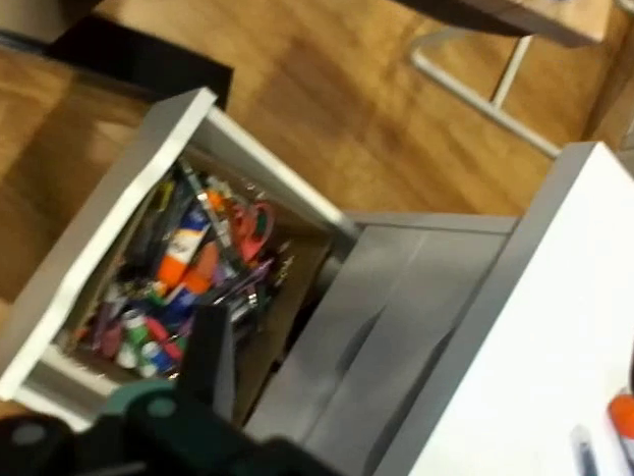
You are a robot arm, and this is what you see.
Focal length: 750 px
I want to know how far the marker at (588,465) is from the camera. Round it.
Approx. 59 cm

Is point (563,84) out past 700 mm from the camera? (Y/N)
Y

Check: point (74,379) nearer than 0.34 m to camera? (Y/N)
N

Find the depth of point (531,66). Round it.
Approx. 159 cm

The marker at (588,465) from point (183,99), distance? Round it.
Approx. 49 cm

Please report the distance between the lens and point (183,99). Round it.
Approx. 74 cm

